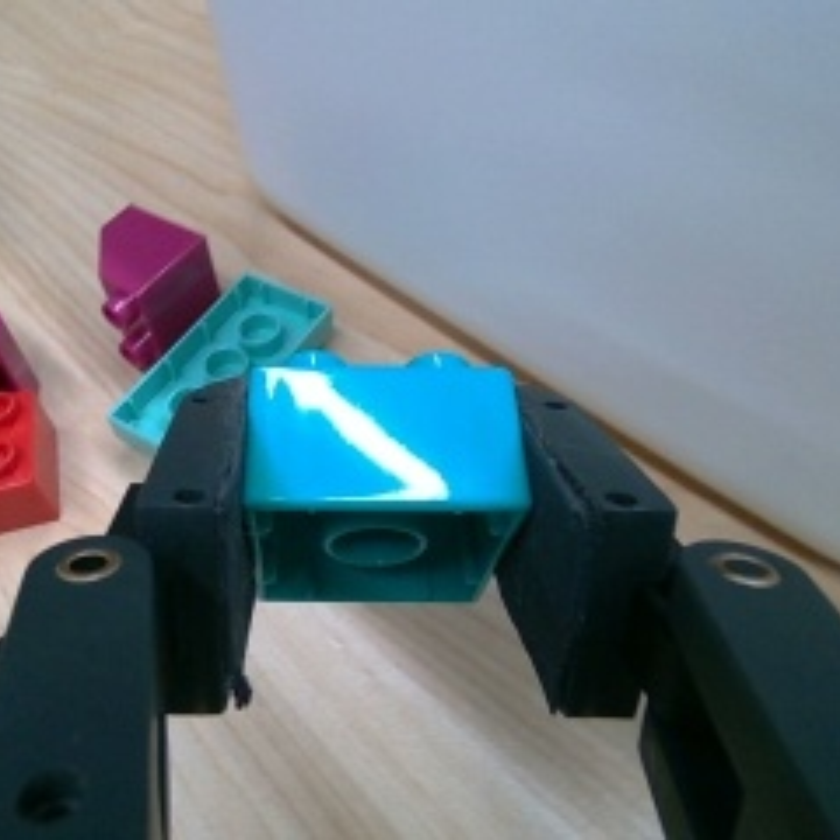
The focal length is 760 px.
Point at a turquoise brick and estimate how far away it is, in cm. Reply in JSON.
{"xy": [383, 470], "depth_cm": 9.1}
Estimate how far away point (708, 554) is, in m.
0.07
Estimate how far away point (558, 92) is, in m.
0.14
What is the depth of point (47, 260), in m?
0.27
